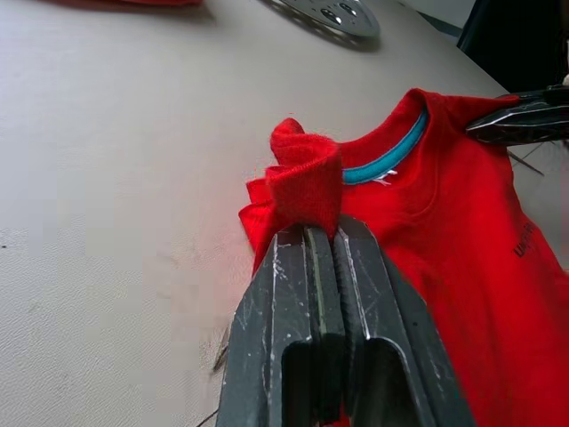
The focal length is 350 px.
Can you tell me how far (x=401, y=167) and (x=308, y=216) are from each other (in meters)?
0.112

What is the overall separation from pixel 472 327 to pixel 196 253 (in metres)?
0.115

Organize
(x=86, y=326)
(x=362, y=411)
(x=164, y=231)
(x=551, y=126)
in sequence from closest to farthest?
(x=362, y=411)
(x=86, y=326)
(x=164, y=231)
(x=551, y=126)

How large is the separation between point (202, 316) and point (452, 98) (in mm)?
183

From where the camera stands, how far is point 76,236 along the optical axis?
0.386ft

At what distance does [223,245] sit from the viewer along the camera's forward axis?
13.8 centimetres

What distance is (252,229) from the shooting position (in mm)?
134

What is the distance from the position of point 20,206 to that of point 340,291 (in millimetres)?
113

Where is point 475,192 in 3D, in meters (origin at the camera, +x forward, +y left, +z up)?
(0.181, -0.100, 0.010)

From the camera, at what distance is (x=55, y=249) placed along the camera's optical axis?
11.2 centimetres

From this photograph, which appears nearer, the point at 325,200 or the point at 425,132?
the point at 325,200

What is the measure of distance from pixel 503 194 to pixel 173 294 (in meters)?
0.173

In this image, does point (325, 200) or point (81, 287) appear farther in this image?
point (81, 287)

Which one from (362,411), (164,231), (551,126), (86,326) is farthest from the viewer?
(551,126)

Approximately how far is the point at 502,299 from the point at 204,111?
0.567ft

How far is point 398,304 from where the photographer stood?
2.52 inches

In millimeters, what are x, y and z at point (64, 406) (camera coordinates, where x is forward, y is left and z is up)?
(89, 57, -50)

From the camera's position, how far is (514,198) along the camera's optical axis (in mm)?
184

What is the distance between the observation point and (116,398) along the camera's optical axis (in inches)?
3.71

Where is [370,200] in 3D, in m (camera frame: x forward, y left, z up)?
(0.154, -0.038, 0.005)

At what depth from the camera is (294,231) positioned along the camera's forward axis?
0.080 meters

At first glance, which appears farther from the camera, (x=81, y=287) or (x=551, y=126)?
(x=551, y=126)

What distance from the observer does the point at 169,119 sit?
0.577 ft
